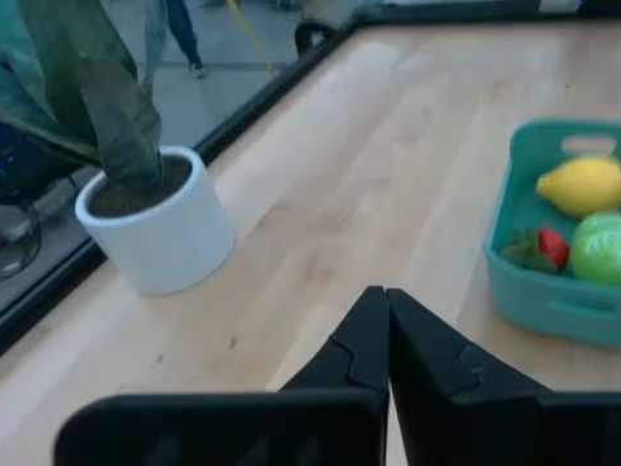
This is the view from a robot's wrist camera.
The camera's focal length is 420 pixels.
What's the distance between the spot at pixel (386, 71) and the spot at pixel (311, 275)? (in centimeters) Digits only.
36.2
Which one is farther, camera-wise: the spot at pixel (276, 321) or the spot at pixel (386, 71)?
spot at pixel (386, 71)
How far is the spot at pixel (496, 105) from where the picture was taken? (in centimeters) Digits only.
43.4
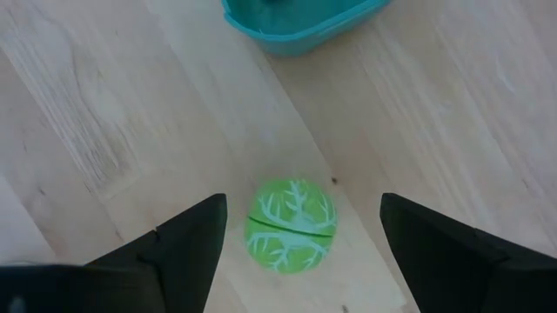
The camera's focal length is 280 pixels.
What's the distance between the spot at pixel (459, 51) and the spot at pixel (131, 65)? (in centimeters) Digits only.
19.9
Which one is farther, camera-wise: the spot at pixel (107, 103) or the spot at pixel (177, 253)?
spot at pixel (107, 103)
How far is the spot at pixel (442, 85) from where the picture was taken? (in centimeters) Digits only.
16.5
